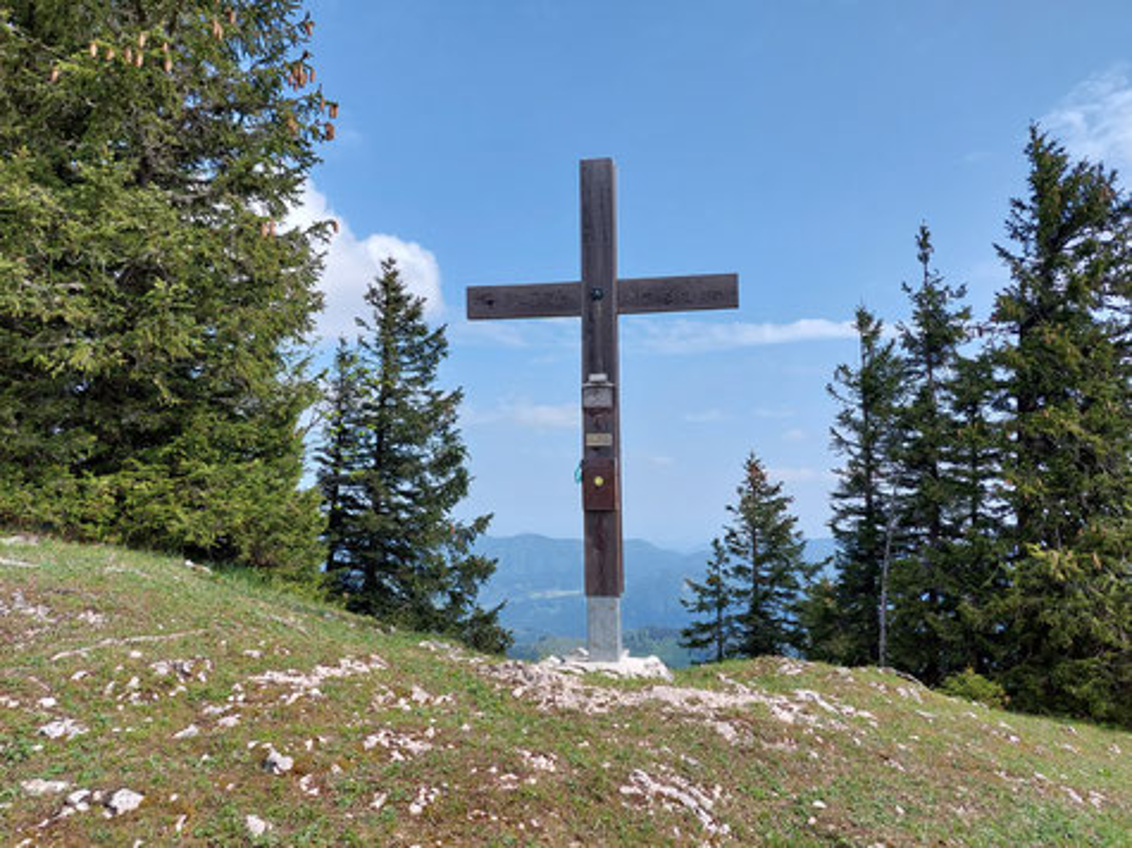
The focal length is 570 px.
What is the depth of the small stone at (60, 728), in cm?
399.1
